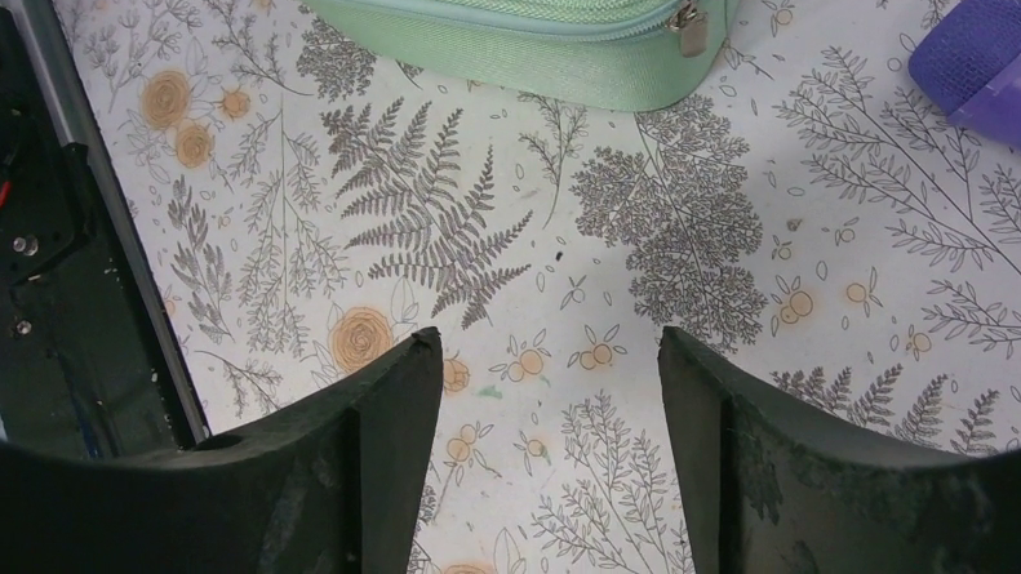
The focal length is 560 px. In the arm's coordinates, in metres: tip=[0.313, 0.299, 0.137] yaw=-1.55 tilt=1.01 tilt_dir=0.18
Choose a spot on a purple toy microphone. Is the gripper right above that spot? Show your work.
Purple toy microphone: pixel (1000, 65)
Going straight down, the gripper lands at: (618, 336)
Error right in the picture ≈ 0.152 m
Error up in the picture ≈ 0.100 m
Picture right, in the arm's axes = (cos(yaw), sin(yaw)) = (cos(-1.55), sin(-1.55)) = (0.021, -1.000)
Picture up, in the arm's axes = (-sin(yaw), cos(yaw)) = (1.000, 0.021)
Move = error right · picture right + error up · picture up = 0.152 · (0.021, -1.000) + 0.100 · (1.000, 0.021) = (0.103, -0.150) m
Goal = tip + move = (0.313, 0.299) + (0.103, -0.150) = (0.416, 0.149) m
Length of the move = √(0.103² + (-0.150)²) = 0.182 m
Lined up (within 0.02 m)? 0.182 ≥ 0.02, so no
